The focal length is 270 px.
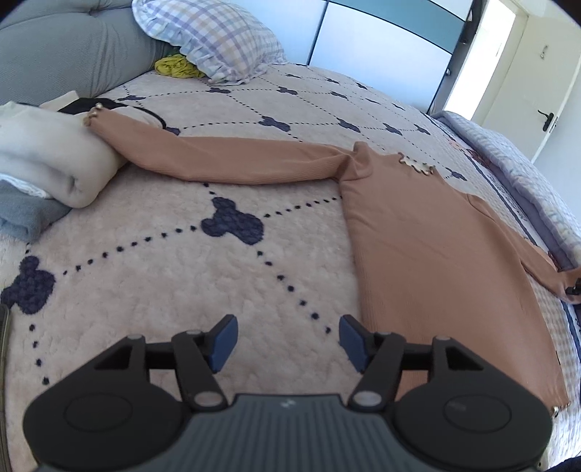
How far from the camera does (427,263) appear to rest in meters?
0.255

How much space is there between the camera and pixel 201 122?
1.243ft

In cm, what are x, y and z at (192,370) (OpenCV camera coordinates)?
(-2.8, 3.4, 7.1)

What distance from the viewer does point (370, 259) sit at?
23.7 centimetres

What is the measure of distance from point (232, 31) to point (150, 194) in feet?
1.949

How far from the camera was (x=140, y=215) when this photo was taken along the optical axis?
21.8 centimetres

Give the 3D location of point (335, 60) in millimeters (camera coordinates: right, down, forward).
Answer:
(293, -1187, 1326)

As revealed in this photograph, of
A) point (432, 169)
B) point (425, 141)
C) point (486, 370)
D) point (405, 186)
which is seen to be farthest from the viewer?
point (425, 141)

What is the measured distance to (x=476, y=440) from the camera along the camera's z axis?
3.8 centimetres

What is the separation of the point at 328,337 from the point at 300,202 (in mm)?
158

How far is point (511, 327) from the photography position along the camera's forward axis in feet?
0.772

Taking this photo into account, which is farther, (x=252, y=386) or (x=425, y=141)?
(x=425, y=141)

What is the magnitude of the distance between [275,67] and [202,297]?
3.389ft

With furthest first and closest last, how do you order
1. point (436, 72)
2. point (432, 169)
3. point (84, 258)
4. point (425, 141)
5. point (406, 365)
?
point (436, 72) → point (425, 141) → point (432, 169) → point (84, 258) → point (406, 365)

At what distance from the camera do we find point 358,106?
710 millimetres

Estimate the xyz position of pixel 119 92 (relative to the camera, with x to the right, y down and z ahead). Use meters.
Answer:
(-0.373, -0.362, 0.435)

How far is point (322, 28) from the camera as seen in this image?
1179mm

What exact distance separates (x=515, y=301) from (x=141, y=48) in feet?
3.051

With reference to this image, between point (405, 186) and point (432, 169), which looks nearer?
point (405, 186)

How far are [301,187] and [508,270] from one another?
34.4cm

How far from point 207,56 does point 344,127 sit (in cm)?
39.0

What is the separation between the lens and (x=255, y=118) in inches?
17.22

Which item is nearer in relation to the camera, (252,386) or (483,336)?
(252,386)
